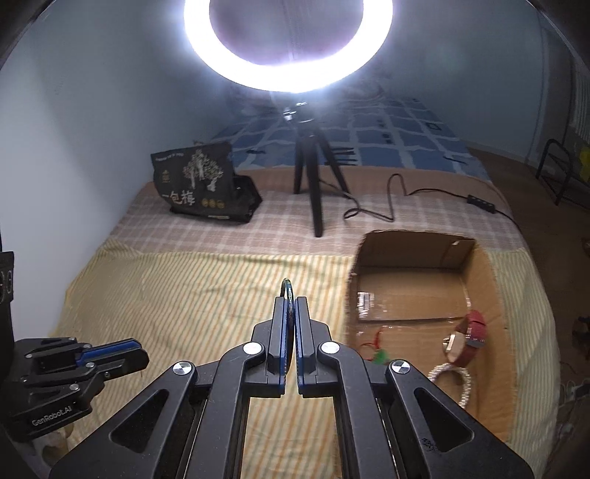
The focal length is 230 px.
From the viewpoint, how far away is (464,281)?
23.7 centimetres

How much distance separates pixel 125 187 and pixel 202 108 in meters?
0.500

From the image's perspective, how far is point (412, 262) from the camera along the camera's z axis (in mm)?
269

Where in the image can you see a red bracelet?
(474, 334)

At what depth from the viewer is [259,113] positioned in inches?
37.92

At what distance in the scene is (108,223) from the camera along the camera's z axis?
47.3cm

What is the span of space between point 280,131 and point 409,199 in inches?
21.66

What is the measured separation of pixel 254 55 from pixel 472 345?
16.00 inches

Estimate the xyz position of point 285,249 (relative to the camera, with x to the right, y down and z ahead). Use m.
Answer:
(-0.007, 0.007, 0.346)

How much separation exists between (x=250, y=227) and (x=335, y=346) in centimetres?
33.3

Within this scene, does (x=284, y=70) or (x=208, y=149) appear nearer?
(x=284, y=70)

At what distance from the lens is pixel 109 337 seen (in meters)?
0.270

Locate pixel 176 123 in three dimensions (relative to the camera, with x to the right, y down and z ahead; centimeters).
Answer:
(-41.4, -44.2, 66.9)

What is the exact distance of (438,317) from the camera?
0.719ft

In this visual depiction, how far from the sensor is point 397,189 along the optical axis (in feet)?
1.320

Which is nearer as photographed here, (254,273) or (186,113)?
(254,273)

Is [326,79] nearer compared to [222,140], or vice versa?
[326,79]

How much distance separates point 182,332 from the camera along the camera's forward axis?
10.73 inches

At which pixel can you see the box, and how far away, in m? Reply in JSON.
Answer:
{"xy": [413, 240], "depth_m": 0.248}
